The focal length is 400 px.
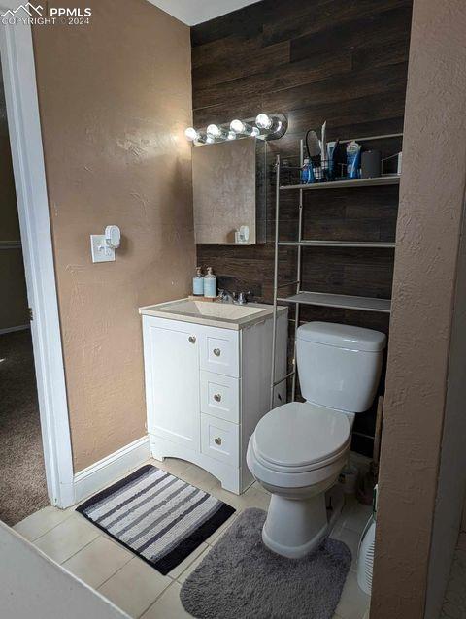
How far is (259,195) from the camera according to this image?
7.26 feet

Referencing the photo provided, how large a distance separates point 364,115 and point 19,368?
3411mm

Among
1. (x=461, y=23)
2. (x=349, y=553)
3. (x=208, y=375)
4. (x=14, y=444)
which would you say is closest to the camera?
(x=461, y=23)

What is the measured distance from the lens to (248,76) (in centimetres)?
219

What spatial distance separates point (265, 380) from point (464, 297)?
1.32 m

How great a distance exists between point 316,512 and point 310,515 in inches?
2.0

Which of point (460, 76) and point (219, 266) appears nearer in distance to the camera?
point (460, 76)

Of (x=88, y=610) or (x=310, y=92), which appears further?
(x=310, y=92)

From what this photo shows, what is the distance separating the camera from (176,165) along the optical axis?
2322mm

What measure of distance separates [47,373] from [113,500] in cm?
71

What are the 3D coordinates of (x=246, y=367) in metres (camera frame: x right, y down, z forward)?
(0.06, 0.28, 1.92)

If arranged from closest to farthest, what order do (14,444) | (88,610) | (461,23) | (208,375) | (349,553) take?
(88,610) → (461,23) → (349,553) → (208,375) → (14,444)

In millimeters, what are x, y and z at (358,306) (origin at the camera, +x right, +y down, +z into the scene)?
(574, -16, 1812)

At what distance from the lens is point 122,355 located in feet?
6.96

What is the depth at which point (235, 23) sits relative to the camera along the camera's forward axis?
2170 millimetres

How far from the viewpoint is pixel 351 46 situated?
1.85 m

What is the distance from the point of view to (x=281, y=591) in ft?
4.75

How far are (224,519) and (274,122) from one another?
78.5 inches

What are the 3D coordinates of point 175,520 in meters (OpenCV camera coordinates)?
(-0.26, 0.96, 1.81)

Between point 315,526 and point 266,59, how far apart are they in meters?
2.29

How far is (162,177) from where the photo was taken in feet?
7.35

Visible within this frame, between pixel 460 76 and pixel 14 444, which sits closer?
pixel 460 76

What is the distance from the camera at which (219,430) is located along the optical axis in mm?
1991
